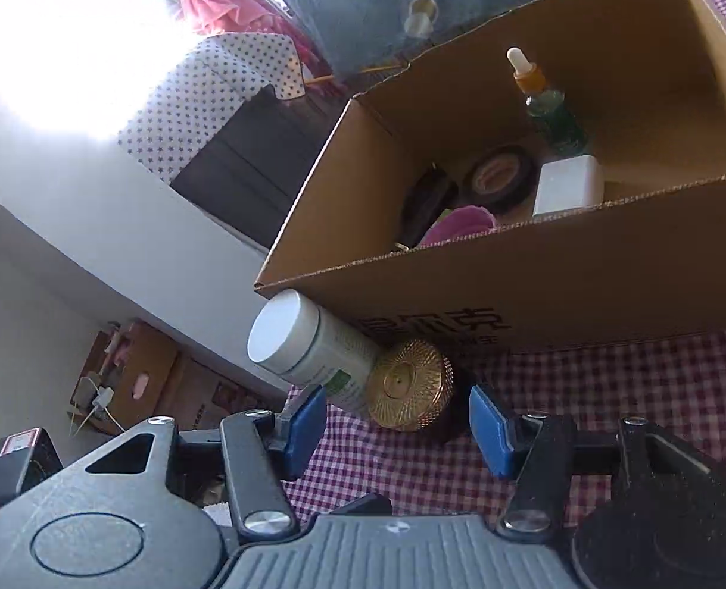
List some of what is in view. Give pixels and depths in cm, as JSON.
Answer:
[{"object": "green dropper bottle", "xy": [551, 113], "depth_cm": 26.7}, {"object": "white block", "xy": [568, 188], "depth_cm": 24.6}]

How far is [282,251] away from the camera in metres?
0.306

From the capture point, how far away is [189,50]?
105.9 centimetres

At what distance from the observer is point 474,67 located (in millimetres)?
309

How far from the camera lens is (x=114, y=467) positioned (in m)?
0.069

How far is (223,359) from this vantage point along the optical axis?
40.22 inches

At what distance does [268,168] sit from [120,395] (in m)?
0.741

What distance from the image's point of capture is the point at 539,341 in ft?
0.758

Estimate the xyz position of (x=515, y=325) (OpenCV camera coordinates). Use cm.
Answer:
(8.0, 1.6, 22.5)

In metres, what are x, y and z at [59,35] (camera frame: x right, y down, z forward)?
(-1.246, -1.019, 1.242)

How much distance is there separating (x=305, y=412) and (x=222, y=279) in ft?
3.236

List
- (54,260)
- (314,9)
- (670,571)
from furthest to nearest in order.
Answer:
(314,9) > (54,260) > (670,571)

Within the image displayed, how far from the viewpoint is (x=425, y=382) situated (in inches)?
9.37

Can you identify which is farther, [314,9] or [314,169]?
[314,9]

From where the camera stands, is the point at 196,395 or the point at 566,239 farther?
the point at 196,395

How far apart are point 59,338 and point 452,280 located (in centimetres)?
145.2

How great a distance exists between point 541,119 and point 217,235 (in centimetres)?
90.7

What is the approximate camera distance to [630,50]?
0.237 metres
